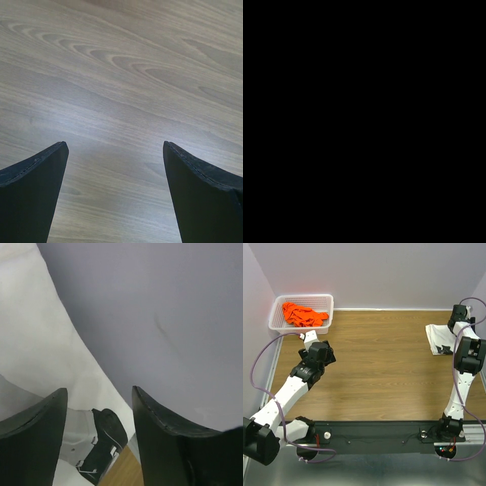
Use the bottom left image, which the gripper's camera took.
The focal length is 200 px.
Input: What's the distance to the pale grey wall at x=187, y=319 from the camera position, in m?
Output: 0.148 m.
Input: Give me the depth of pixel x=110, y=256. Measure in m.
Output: 0.146 m.
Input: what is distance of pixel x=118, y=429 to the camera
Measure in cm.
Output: 19.5 cm.
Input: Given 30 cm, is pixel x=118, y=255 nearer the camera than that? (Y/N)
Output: Y.
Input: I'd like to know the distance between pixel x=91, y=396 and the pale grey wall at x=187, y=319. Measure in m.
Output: 0.102 m.
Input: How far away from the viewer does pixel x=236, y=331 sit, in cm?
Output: 13.4 cm.
